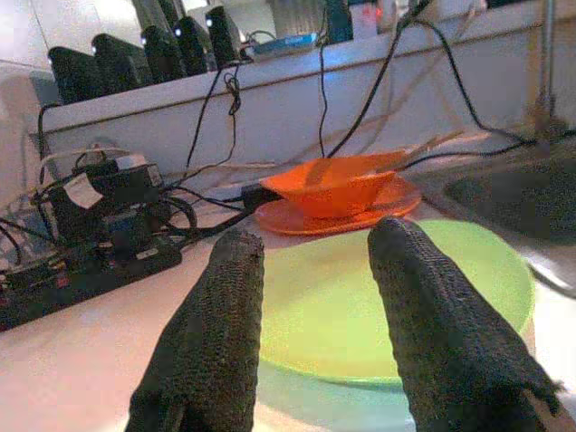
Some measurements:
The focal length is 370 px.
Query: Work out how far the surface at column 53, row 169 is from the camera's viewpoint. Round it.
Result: 26 inches
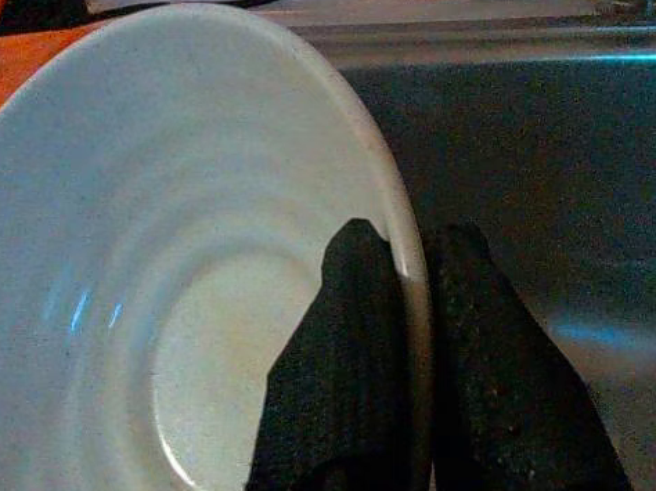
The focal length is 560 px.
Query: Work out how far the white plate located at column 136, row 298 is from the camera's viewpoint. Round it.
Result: 7 inches
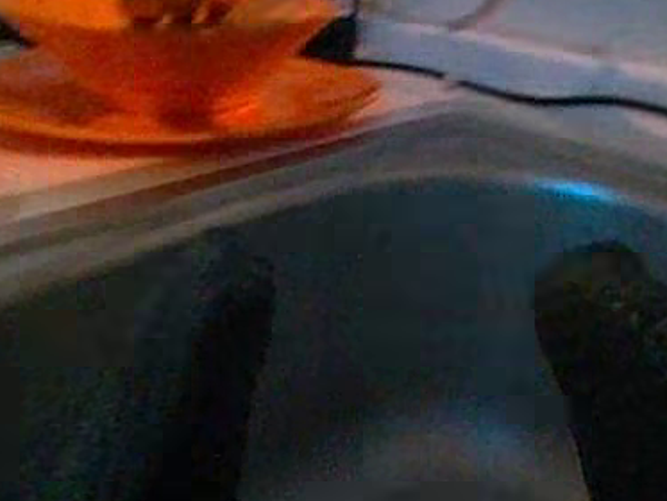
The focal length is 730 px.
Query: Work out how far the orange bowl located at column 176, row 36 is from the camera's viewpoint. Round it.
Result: 13 inches
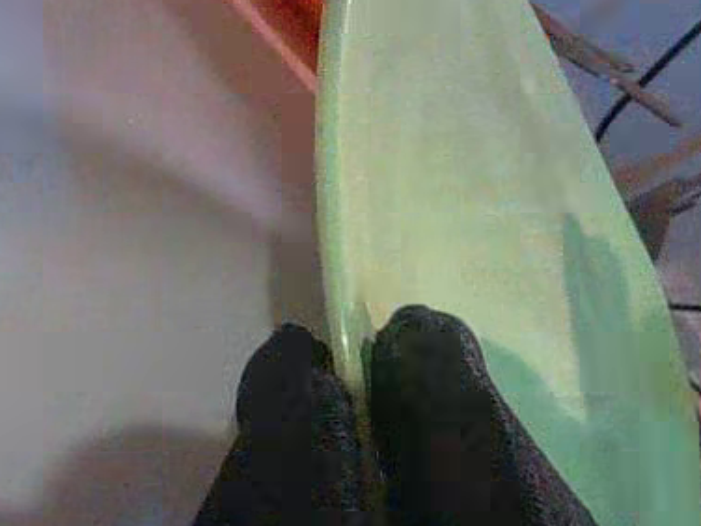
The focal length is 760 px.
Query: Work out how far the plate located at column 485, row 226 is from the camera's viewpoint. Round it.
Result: 7 inches
